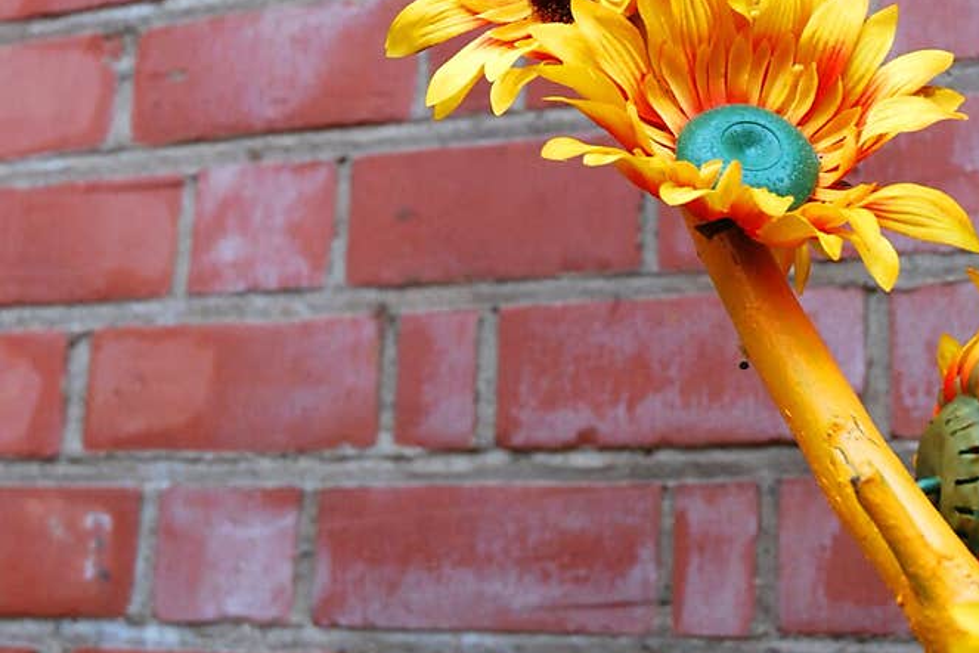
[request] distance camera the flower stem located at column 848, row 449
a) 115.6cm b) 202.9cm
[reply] a) 115.6cm
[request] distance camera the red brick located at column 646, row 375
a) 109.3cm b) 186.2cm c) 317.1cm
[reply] b) 186.2cm
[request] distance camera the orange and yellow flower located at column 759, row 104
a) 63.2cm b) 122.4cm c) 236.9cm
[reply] b) 122.4cm
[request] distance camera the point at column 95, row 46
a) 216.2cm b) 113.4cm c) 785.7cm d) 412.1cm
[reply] a) 216.2cm
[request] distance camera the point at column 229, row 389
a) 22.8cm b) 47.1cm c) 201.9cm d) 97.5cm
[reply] c) 201.9cm
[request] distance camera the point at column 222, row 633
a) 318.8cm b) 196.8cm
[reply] b) 196.8cm
